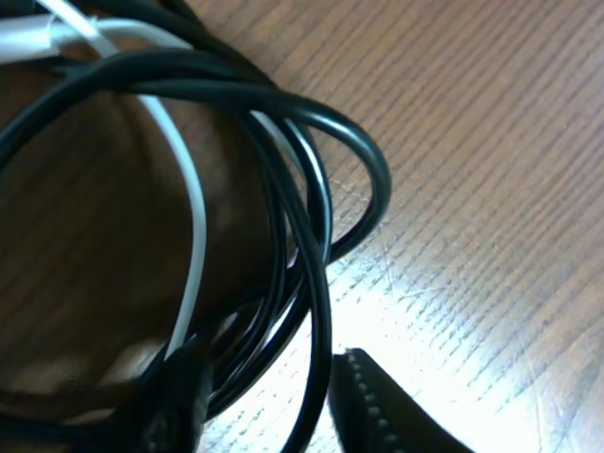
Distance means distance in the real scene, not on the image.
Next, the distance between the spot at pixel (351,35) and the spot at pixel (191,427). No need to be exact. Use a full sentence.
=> The distance of the spot at pixel (351,35) from the spot at pixel (191,427) is about 0.11 m.
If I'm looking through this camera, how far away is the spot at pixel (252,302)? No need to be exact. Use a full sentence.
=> The image puts the spot at pixel (252,302) at a depth of 0.12 m.
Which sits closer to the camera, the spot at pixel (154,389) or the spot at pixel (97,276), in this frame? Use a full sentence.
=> Weighing the spot at pixel (154,389) against the spot at pixel (97,276) for camera distance, the nearer is the spot at pixel (154,389).
